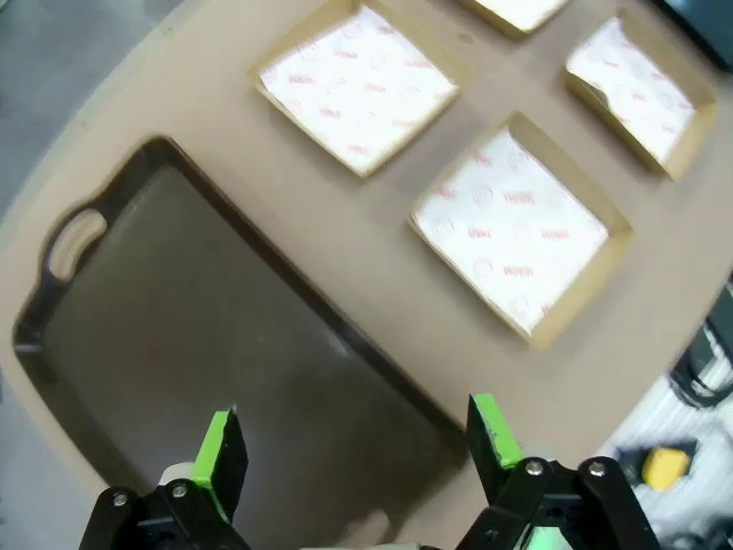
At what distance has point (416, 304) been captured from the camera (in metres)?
0.323

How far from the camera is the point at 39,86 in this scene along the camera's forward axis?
88.1 cm

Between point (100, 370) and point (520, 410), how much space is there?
38.4cm

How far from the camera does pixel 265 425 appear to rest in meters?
0.324

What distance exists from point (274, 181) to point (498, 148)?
19.0 cm

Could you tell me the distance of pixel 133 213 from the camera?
1.110 ft

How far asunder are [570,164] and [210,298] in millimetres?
314

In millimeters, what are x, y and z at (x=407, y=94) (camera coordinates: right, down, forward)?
(36, -158, 328)

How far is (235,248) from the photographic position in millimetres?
330

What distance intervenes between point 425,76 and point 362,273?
17.9cm

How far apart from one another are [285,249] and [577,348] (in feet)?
0.846

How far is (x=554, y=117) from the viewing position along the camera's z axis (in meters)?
0.322

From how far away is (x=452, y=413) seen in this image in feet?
1.046

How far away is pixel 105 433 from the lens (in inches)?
13.07

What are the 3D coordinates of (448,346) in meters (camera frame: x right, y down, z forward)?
(0.066, 0.053, 0.321)

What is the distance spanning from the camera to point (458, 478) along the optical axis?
0.316m

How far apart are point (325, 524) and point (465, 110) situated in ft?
1.240

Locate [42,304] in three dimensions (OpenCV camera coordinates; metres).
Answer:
(-0.328, 0.025, 0.331)
